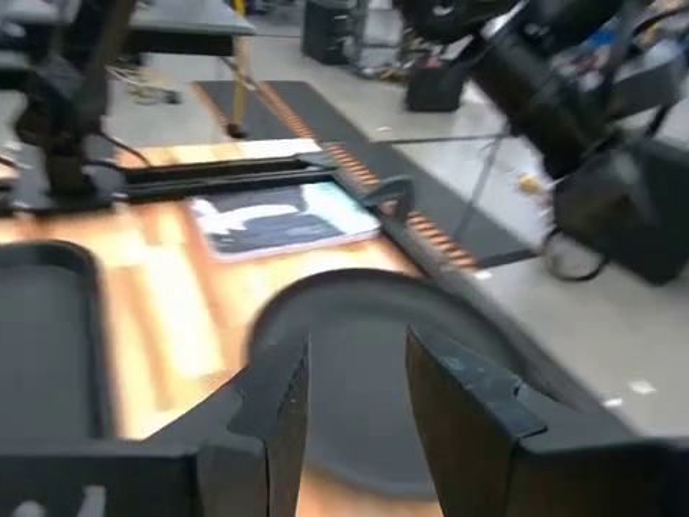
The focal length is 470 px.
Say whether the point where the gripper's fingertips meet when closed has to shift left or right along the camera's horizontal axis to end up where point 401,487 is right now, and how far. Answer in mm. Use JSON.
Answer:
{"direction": "right", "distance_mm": 36}

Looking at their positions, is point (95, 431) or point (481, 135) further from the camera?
point (481, 135)

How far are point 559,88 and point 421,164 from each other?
2.90m

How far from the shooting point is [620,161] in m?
0.36

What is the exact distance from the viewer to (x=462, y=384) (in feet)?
0.25

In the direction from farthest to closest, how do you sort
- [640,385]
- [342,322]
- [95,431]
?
[640,385] → [342,322] → [95,431]

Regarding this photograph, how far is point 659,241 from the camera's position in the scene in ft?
7.28

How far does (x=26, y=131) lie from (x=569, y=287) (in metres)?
2.19

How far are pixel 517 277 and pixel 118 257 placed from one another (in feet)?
6.51

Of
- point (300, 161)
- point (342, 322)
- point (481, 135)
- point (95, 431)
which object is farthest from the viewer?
point (481, 135)

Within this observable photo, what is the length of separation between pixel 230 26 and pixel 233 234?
0.63 metres

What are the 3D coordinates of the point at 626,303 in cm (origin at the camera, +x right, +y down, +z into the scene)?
(126.4, 20.3, 214.3)

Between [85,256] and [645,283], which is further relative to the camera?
[645,283]

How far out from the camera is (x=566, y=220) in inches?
14.12

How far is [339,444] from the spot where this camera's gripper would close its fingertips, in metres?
0.28

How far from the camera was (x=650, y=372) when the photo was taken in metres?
1.78

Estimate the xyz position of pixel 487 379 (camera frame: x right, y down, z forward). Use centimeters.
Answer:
(2.3, 2.0, 7.7)

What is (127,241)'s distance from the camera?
20.86 inches

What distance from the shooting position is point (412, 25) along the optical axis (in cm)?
35.4

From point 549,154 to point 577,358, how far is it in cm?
163.0

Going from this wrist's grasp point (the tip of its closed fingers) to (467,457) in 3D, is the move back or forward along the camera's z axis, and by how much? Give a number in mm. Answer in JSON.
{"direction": "back", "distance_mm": 34}

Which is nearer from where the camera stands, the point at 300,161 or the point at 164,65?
the point at 300,161

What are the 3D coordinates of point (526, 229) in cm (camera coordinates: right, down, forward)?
(100.0, -16.3, 262.3)

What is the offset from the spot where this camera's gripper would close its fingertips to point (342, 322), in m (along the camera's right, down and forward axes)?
(-0.007, 0.045, 0.360)

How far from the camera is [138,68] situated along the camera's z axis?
4.00 metres

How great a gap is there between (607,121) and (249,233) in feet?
1.27

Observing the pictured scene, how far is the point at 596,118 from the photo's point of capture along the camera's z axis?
1.210ft
